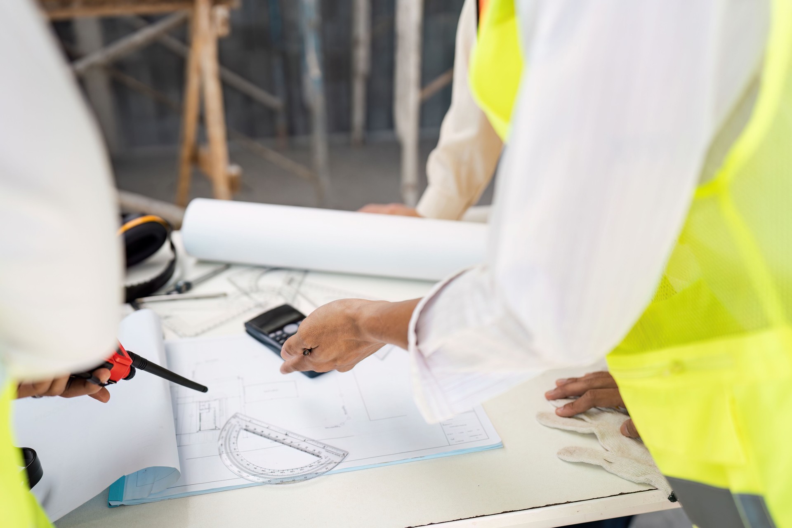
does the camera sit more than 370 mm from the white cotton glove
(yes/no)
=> yes
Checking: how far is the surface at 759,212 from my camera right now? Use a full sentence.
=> The surface at 759,212 sits 662 mm from the camera.
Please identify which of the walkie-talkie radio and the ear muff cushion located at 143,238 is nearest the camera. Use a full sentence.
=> Of the two, the walkie-talkie radio and the ear muff cushion located at 143,238, the one nearest the camera is the walkie-talkie radio.
